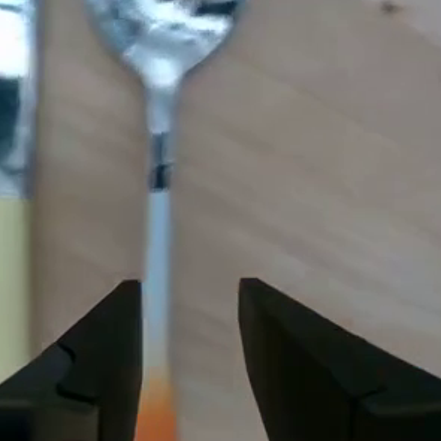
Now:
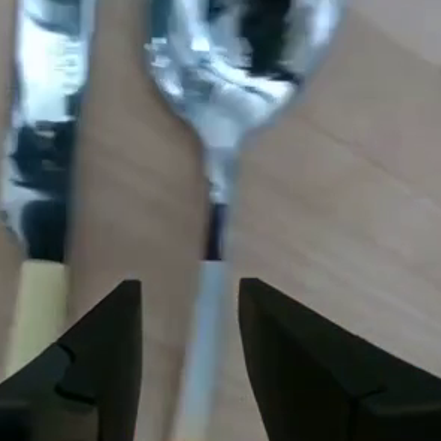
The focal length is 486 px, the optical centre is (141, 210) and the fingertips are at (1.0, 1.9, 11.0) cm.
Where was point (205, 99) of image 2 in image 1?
[137, 40]
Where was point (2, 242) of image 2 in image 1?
out of view
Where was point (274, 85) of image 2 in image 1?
[200, 23]
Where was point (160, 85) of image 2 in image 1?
[103, 34]
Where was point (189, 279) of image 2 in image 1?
[138, 210]
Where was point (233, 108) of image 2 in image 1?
[168, 48]
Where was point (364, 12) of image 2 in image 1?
out of view
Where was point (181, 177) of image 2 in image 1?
[126, 114]
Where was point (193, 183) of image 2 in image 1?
[138, 119]
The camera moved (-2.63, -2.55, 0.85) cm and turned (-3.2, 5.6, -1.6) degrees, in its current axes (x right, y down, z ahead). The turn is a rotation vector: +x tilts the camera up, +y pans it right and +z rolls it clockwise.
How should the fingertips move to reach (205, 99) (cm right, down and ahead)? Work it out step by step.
In image 1: (137, 40)
Lens distortion: small
Without the rotation = (137, 40) rotated by (3.2, -5.6, 1.6) degrees = (94, 7)
Disparity in x = 94 - 205 = -111 px
Pixels from centre = 94 - 141 = -47 px
Depth = (focal length * move right - pixels from centre * move ahead) / disparity = (486 * (-2.63) - (-47) * 0.85) / (-111) = (-1278.18 - (-39.95)) / (-111) = -1238.23 / (-111) = 11.2 cm
Right of the camera = (x - centre x) * depth / focal length = (205 - 141) * 11.2 / 486 = 1.5 cm
Down from the camera = (y - centre y) * depth / focal length = (99 - 210) * 11.2 / 486 = -2.6 cm
From the fingertips = (right, down, depth) - fingertips = (1.5, -2.6, 11.2) - (1.0, 1.9, 11.0) = (0.5, -4.5, 0.2) cm
Would the fingertips close on that exact spot? no
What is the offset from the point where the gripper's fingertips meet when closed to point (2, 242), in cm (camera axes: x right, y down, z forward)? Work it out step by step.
In image 1: out of view, so can't triangulate
Depth ~ 12.3 cm
Right of the camera = (x - centre x) * depth / focal length = (2 - 141) * 12.3 / 486 = -3.5 cm
Down from the camera = (y - centre y) * depth / focal length = (242 - 210) * 12.3 / 486 = 0.8 cm
From the fingertips = (right, down, depth) - fingertips = (-3.5, 0.8, 12.3) - (1.0, 1.9, 11.0) = (-4.5, -1.1, 1.3) cm
Would the fingertips close on that exact spot? no
